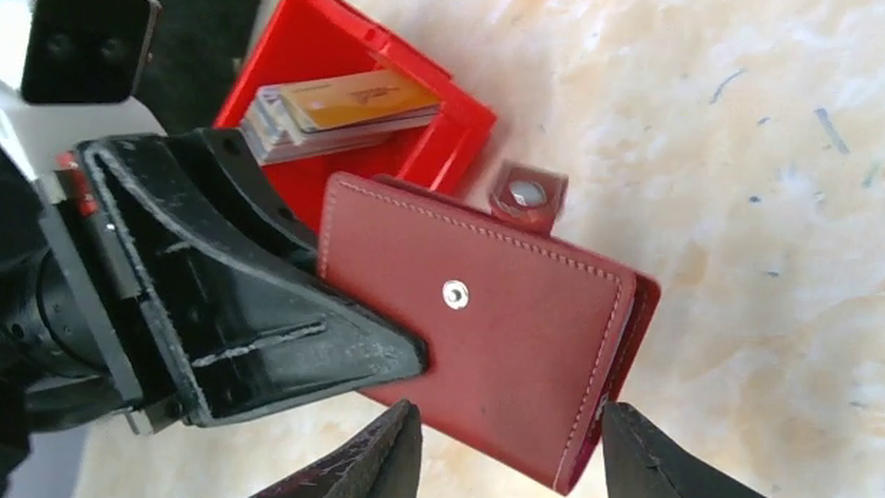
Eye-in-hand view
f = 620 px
the red plastic bin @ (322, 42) ahead of fingertips along the tool axis = 32.5 cm.
forward reach from the gripper tips to the dark red card holder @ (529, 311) = 4.0 cm.
left or right from the jaws to the red plastic bin = Left.
